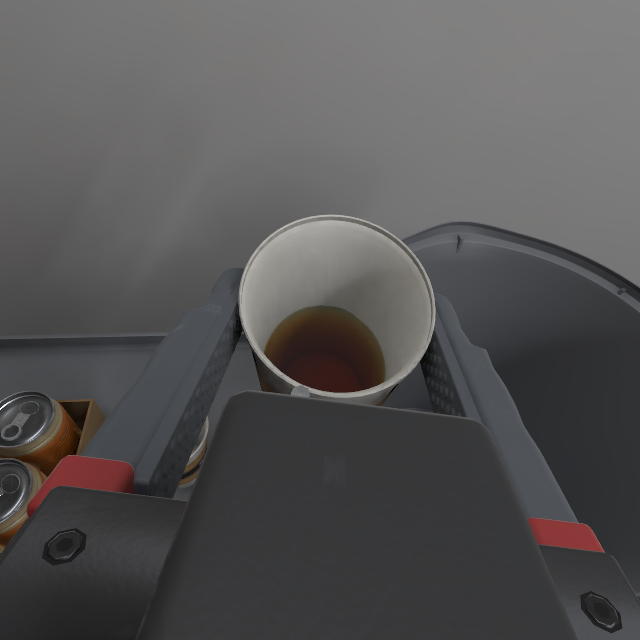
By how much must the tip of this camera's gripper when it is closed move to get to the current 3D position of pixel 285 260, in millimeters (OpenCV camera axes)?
(-19, -15, -2)

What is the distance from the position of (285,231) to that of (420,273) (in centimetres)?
5.1

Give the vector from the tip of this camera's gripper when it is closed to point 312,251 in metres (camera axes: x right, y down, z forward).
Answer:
(-0.009, -0.019, 0.004)

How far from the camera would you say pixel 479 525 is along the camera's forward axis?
0.038m

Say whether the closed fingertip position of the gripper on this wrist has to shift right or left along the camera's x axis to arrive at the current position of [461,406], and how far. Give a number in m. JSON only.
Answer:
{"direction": "right", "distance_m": 0.029}

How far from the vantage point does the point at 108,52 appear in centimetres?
61.2

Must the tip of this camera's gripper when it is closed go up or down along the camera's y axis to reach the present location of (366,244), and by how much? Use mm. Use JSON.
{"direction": "up", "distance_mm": 22}

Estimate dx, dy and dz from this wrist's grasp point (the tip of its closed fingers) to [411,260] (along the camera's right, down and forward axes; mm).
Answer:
(27, -14, -12)

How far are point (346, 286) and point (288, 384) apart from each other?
75 mm

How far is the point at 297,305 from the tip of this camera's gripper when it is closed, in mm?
26

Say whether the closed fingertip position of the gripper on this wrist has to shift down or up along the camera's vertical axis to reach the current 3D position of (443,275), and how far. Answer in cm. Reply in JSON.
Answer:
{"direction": "up", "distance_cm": 3.4}

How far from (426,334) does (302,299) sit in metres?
0.067

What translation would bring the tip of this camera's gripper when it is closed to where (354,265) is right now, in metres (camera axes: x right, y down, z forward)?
(0.008, -0.015, 0.008)

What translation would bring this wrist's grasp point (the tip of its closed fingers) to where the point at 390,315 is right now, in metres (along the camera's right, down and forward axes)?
(0.023, 0.006, 0.005)

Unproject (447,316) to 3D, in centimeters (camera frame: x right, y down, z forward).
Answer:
(4.3, -0.1, 14.7)

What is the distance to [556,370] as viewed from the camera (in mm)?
423

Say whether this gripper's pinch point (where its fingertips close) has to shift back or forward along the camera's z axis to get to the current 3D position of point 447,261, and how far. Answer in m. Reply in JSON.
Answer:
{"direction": "forward", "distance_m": 0.223}

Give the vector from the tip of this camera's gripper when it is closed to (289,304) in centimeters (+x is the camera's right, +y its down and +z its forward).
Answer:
(-1.9, 0.1, 1.7)

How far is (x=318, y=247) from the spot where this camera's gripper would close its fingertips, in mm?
22

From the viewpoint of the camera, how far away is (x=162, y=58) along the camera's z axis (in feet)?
2.049
